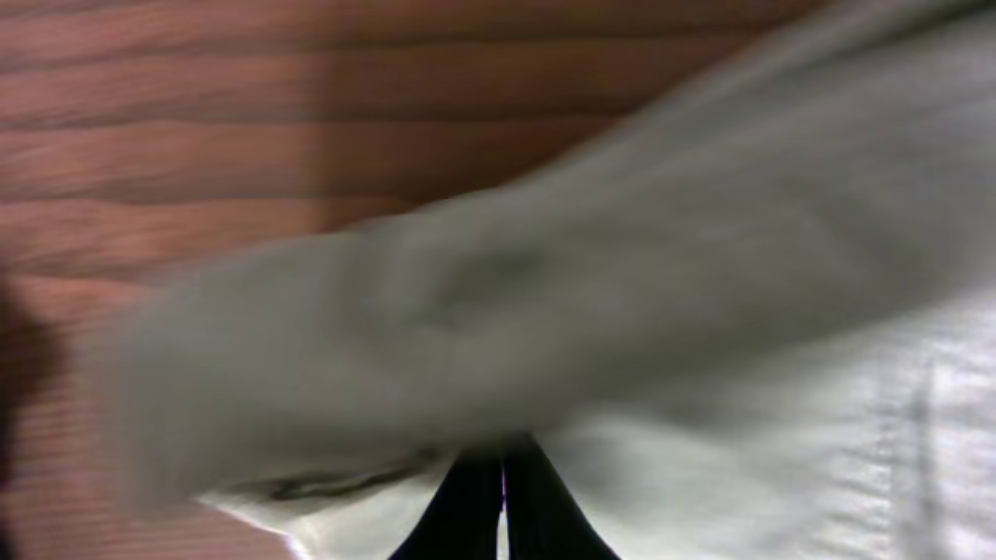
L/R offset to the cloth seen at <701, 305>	1.7 inches right
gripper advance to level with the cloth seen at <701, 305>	1.0 inches
